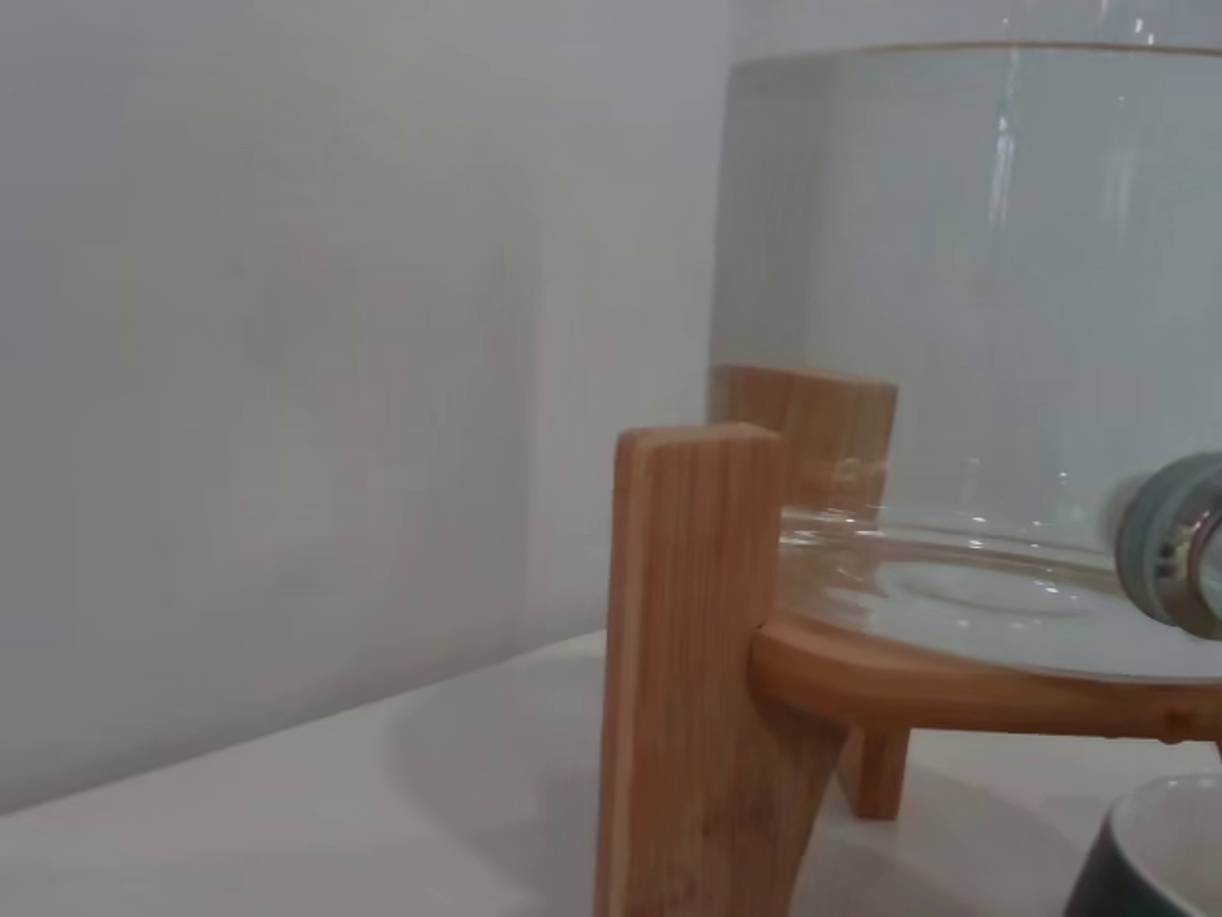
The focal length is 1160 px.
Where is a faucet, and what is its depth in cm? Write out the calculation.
Pixel: (1175, 545)
Endpoints: (1167, 465), (1167, 623)
Size in the image = 623 - 465 = 158 px
Physical size ≈ 2.9 cm
Depth = focal length * physical size / size in the image = 1160 * 2.9 / 158 = 21.3 cm
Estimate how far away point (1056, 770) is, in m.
0.416
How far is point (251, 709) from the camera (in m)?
0.423
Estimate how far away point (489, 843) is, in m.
0.351
